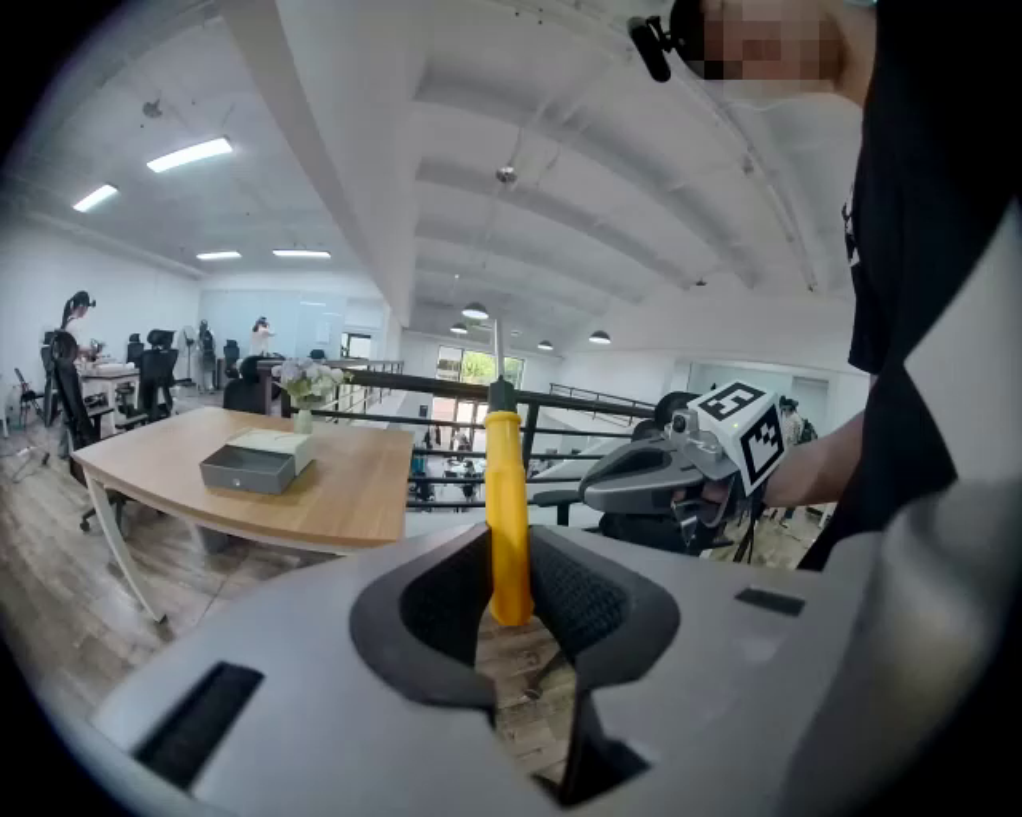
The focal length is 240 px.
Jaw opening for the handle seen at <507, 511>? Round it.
2cm, roughly.
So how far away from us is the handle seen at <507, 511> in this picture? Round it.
I'd estimate 11cm.
